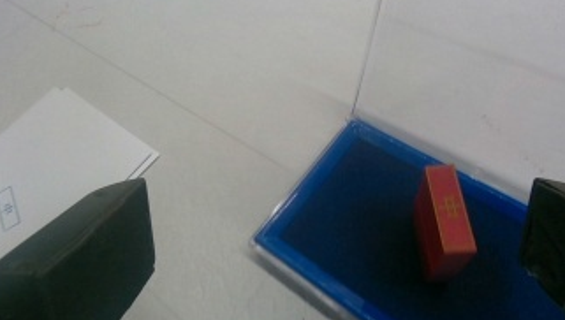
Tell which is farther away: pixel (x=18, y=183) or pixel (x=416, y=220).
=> pixel (x=18, y=183)
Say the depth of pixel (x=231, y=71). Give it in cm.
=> approximately 25.8 cm
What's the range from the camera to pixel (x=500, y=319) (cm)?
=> approximately 14.1 cm
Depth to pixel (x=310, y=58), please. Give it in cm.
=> approximately 25.3 cm
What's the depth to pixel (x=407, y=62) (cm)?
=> approximately 23.6 cm
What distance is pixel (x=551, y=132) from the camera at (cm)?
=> approximately 19.5 cm
